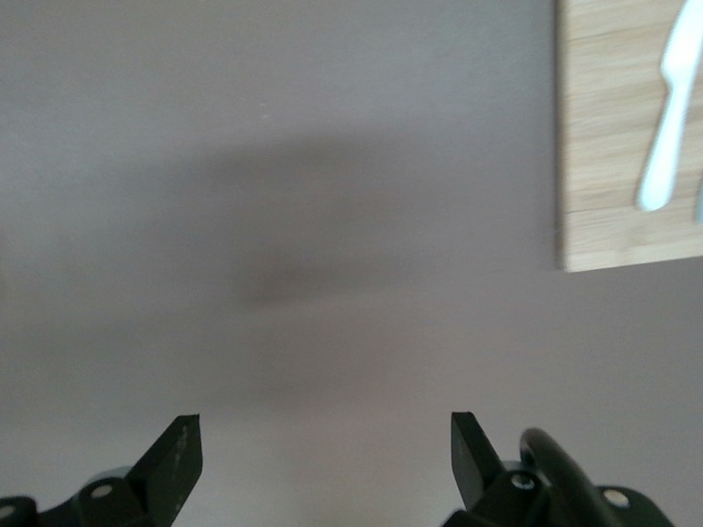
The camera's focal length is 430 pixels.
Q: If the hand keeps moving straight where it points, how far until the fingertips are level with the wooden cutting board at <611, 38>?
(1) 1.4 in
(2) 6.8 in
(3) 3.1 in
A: 2
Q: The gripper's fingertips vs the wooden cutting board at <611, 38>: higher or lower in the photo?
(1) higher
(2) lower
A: 2
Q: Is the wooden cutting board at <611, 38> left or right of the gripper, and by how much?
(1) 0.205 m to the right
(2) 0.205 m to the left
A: 1
